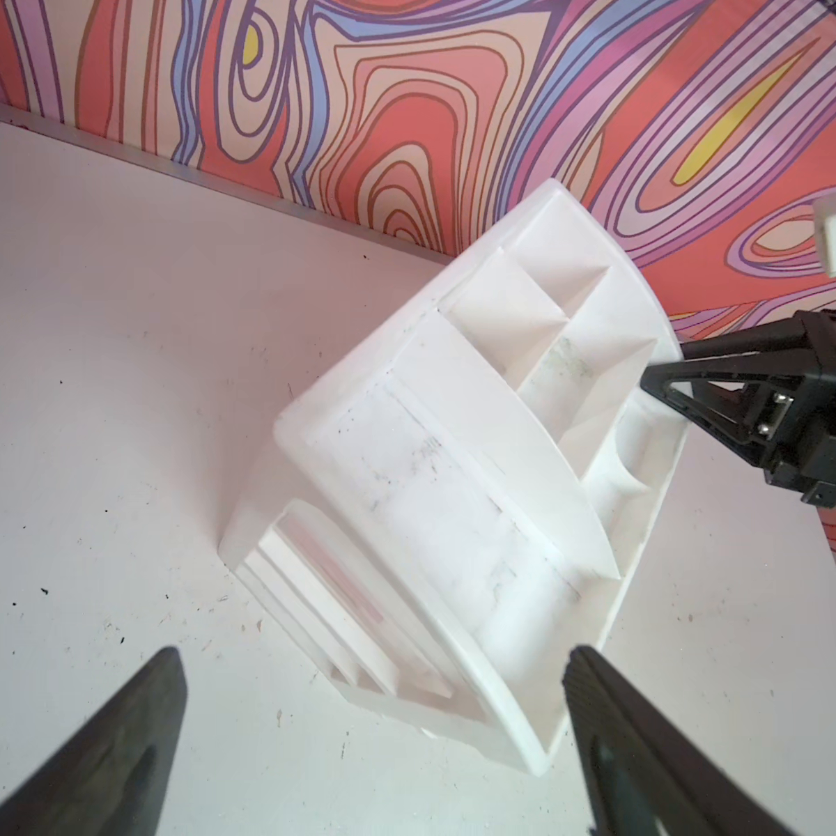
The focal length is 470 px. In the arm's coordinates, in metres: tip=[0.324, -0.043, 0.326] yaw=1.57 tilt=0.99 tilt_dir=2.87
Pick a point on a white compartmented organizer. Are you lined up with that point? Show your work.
White compartmented organizer: pixel (444, 517)
Going straight down, the gripper lands at: (219, 666)
Gap right in the picture: about 0.066 m
Gap up in the picture: about 0.056 m
Picture right, in the arm's axes = (cos(yaw), sin(yaw)) = (cos(1.57), sin(1.57)) = (0.001, 1.000)
Picture up, in the arm's axes = (-sin(yaw), cos(yaw)) = (-1.000, 0.001)
Move = gap right * picture right + gap up * picture up = 0.066 * (0.001, 1.000) + 0.056 * (-1.000, 0.001) = (-0.056, 0.066) m
Goal = tip + move = (0.324, -0.043) + (-0.056, 0.066) = (0.268, 0.023) m
Distance to move = sqrt((-0.056)^2 + 0.066^2) = 0.087 m
Lined up (within 0.02 m)? 0.087 >= 0.02, so no
